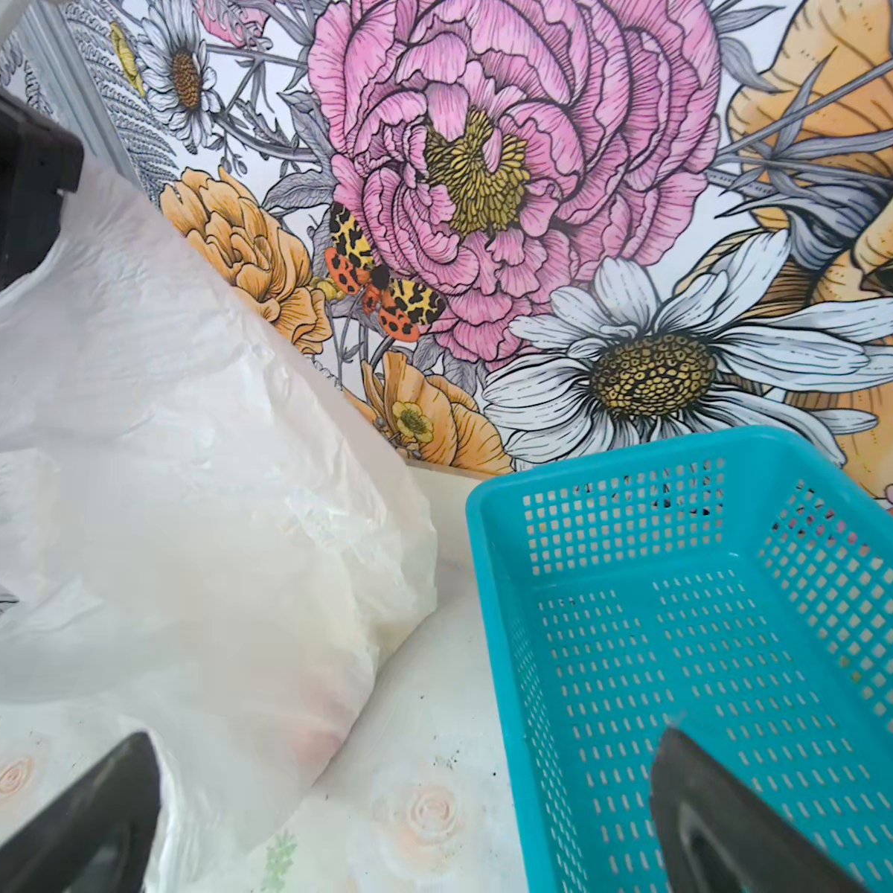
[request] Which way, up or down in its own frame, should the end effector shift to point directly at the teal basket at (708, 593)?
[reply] Down
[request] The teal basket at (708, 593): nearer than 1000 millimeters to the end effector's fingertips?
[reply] Yes
